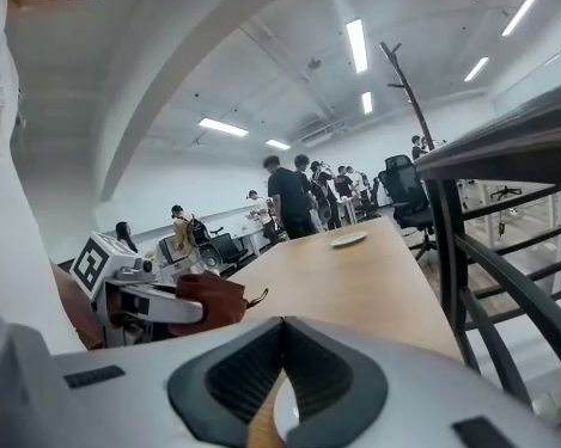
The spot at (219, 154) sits 4.3 m from the camera.
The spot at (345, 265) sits 0.6 m from the camera.
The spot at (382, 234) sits 0.7 m from the camera.
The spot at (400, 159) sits 1.9 m from the camera.
